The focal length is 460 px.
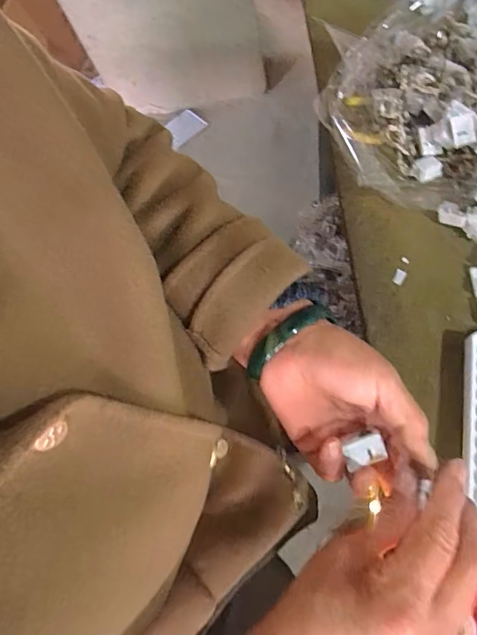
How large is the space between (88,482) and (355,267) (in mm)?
271

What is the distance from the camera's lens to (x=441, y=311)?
37.7cm

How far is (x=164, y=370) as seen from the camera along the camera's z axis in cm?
25.4

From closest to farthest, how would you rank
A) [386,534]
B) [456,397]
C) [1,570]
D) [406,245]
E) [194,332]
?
[1,570] < [386,534] < [194,332] < [456,397] < [406,245]

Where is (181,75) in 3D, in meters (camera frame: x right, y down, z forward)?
(-0.142, -0.642, 1.172)

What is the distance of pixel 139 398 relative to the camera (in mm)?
249

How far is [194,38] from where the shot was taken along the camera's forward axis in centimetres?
108.1

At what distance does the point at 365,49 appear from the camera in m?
0.40

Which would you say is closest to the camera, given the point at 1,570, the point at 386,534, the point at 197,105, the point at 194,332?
the point at 1,570

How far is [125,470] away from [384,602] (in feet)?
0.45

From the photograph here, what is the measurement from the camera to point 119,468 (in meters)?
0.24

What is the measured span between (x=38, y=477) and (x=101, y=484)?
0.090 feet

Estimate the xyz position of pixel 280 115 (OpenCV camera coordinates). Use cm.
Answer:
(13.1, -60.6, 129.6)

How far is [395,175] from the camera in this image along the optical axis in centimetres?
40.3

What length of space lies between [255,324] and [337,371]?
5.9 cm

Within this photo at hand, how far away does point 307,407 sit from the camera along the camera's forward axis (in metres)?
0.31

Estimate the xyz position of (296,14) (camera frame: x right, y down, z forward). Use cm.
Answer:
(18.6, -95.7, 132.8)

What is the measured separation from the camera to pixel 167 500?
0.25 meters

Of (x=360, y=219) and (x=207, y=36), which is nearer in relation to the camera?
(x=360, y=219)

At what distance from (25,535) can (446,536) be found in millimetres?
192

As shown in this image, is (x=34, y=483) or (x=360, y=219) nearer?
(x=34, y=483)

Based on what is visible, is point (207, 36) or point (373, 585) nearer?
point (373, 585)

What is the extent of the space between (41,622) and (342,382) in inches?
6.83
